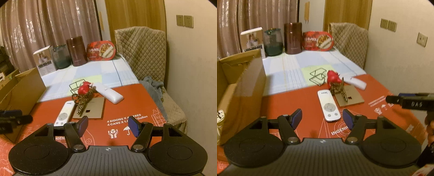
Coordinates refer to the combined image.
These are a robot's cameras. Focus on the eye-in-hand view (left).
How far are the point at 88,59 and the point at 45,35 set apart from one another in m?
1.08

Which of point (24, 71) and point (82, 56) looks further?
point (24, 71)

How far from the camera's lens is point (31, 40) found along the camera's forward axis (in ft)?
3.75

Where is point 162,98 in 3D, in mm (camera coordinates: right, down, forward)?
(424, 39, 709)

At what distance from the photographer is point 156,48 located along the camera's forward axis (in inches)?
26.39

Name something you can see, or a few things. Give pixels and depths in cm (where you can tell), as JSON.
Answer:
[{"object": "flat tan card", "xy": [93, 110], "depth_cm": 29.3}, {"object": "grey cloth", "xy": [153, 86]}, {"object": "quilted chair", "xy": [144, 54], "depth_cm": 69.1}, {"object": "longer white remote", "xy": [110, 93], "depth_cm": 32.9}]

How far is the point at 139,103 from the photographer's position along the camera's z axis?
295 mm

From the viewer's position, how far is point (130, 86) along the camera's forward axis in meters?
0.37

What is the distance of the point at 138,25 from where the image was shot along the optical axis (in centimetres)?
61.7

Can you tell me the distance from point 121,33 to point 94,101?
1.743 ft

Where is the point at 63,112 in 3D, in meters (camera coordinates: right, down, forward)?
(-0.139, 0.059, 0.291)

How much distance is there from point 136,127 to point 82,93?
26.5 centimetres

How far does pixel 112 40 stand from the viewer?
675mm

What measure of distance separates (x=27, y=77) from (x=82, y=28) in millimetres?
1237

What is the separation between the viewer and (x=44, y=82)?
1.737 feet

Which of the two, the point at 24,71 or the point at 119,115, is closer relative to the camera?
the point at 119,115

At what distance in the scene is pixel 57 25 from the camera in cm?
113.4

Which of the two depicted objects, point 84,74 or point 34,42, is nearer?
point 84,74
